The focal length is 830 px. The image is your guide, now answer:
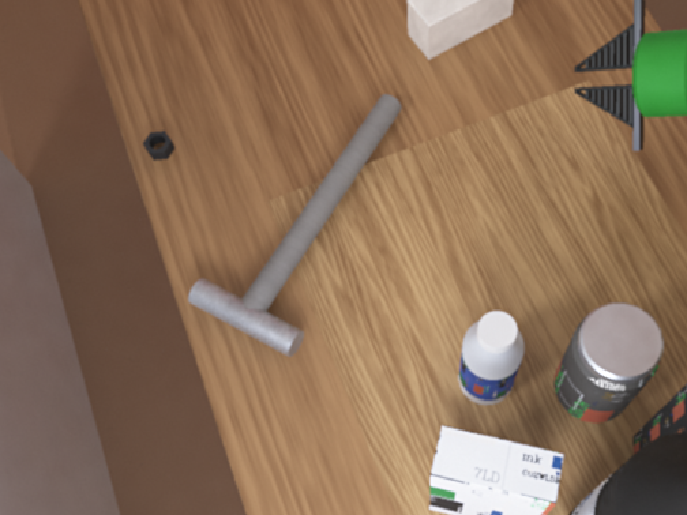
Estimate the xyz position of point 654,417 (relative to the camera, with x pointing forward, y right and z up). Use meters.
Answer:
(0.637, 0.248, -0.127)

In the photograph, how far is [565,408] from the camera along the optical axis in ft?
2.343

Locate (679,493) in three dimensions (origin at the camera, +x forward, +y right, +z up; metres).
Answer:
(0.422, 0.178, -0.125)

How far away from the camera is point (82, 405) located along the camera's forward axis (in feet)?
4.463

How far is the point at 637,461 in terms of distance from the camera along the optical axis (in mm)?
467

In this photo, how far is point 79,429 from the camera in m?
1.295

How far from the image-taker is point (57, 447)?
46.02 inches

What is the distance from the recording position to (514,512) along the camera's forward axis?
23.89 inches

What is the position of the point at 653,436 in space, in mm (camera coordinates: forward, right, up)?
(637, 247, -143)

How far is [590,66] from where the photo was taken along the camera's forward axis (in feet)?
2.356

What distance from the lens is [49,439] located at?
1.150 m

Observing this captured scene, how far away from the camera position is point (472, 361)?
653mm
